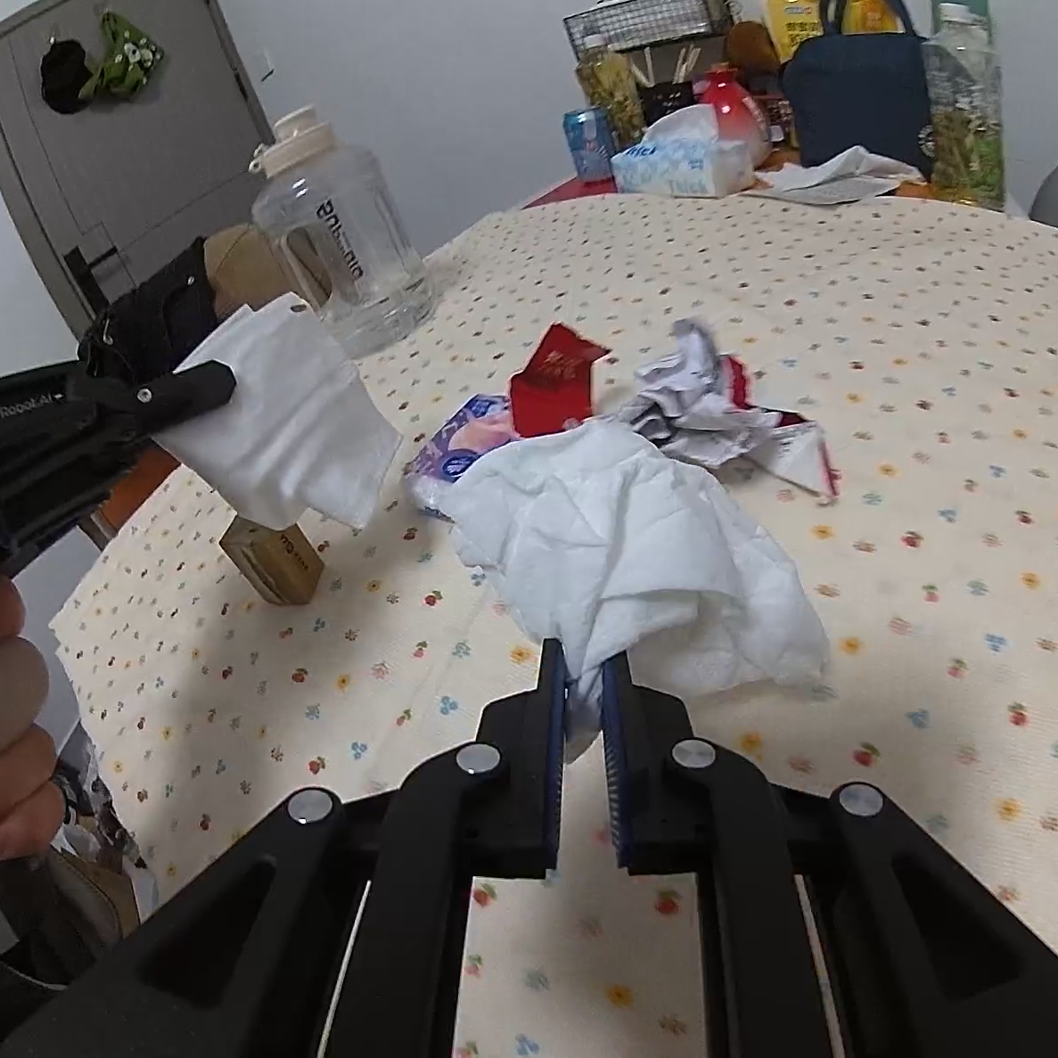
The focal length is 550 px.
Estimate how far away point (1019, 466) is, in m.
0.187
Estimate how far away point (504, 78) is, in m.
0.908
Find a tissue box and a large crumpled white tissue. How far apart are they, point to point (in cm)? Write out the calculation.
Tissue box: pixel (679, 159), depth ≈ 48.7 cm
Large crumpled white tissue: pixel (630, 551), depth ≈ 12.4 cm
Offset in the image plane ≈ 39.4 cm
Depth offset = 48.7 − 12.4 = 36.3 cm
Total distance = √(offset in the image plane² + depth offset²) = √(39.4² + 36.3²) = 53.6 cm
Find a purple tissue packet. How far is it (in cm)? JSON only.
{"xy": [455, 453], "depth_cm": 26.4}
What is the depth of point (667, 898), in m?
0.126
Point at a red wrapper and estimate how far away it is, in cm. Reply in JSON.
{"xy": [557, 377], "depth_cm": 24.9}
